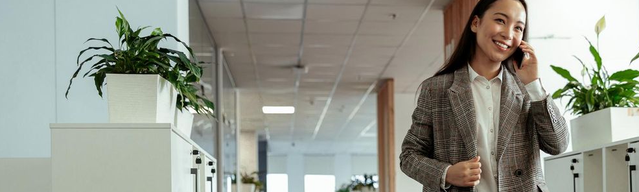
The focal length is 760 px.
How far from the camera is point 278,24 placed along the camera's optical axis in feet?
25.9

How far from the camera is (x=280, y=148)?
83.3ft

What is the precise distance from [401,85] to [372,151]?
14.3m

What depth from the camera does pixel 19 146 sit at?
15.5ft

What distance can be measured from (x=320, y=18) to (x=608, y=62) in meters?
3.14

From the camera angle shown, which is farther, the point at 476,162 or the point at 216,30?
the point at 216,30

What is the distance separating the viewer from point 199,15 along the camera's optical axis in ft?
23.3

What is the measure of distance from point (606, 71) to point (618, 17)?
1.66m

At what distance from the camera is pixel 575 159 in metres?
3.72

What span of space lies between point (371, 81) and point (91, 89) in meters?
7.32

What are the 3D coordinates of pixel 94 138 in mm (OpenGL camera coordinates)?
(-737, -139, -2495)

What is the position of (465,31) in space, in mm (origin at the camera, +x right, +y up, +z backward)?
(390, 172, -2021)

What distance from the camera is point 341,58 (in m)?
9.82

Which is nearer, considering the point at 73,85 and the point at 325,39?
the point at 73,85

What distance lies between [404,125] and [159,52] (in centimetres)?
1038

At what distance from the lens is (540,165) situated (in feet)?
6.13

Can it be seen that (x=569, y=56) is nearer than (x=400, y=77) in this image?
Yes

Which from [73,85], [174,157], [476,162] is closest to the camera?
[476,162]

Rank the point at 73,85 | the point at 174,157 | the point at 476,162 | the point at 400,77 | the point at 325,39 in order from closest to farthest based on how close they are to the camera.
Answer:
the point at 476,162 → the point at 174,157 → the point at 73,85 → the point at 325,39 → the point at 400,77

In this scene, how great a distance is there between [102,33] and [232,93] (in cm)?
719

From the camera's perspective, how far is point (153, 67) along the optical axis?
114 inches

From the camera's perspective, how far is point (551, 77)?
17.3 ft

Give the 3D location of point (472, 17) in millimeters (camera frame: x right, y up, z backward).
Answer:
(407, 207, -2009)
